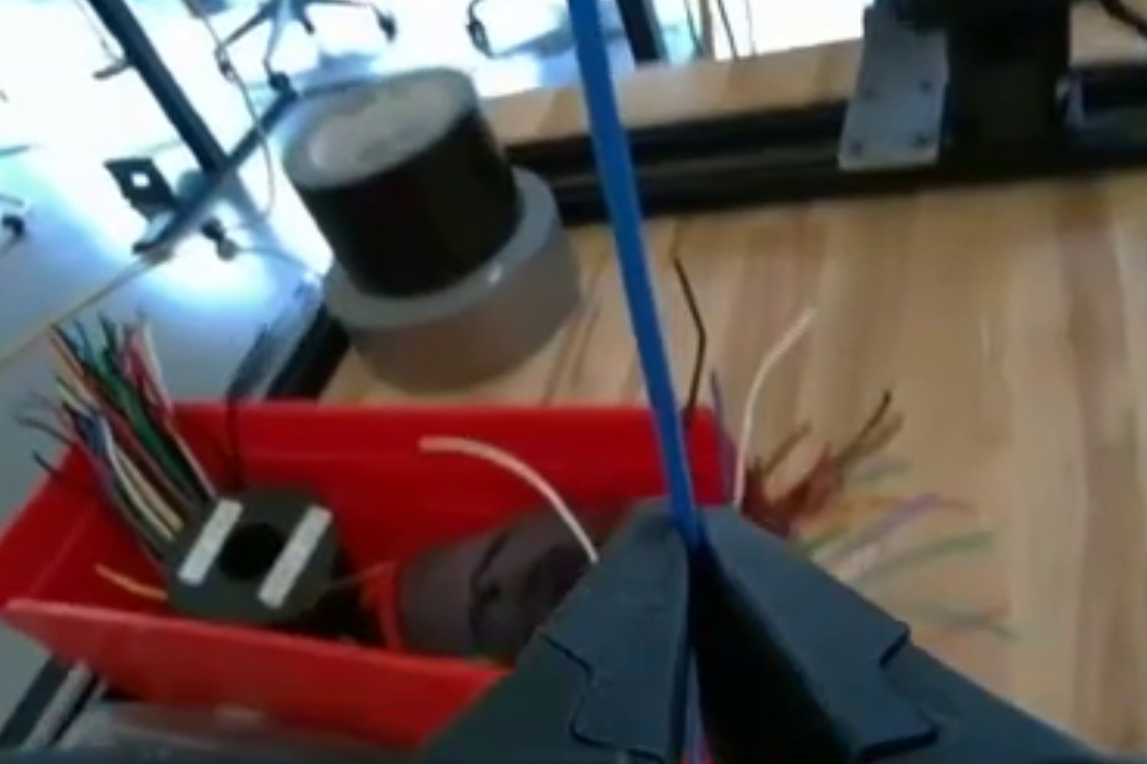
Prompt: If fog creeps into the image from the bottom edge, which of the grey tape roll at (x=436, y=340) or the black tape roll at (x=396, y=166) is swallowed first?
Response: the grey tape roll

Prompt: Is the claim 'the black tape roll at (x=396, y=166) is not on the right side of the photo' correct?
Response: yes

